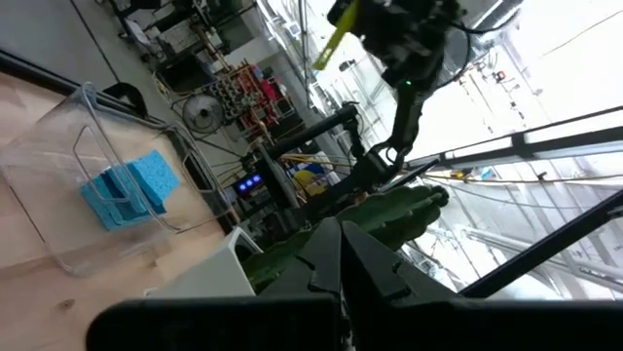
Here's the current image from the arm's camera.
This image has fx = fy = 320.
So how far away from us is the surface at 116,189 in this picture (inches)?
14.9 in, roughly.
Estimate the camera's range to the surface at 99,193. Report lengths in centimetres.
I'd say 37.1 cm.
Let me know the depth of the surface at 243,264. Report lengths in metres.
About 0.349 m.
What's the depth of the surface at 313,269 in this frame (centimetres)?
Looks like 7.0 cm.
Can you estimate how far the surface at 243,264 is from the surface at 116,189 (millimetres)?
Straight line: 183 mm.
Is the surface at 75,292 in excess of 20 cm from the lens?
yes
